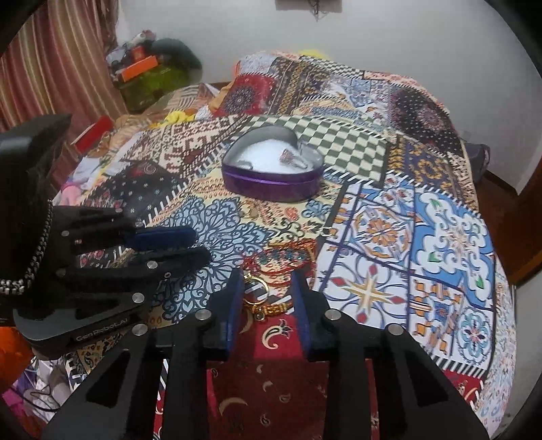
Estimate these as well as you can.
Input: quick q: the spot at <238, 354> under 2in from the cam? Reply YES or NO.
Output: NO
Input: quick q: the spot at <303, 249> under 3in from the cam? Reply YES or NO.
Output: NO
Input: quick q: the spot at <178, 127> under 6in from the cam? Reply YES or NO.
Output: NO
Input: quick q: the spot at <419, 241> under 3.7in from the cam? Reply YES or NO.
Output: NO
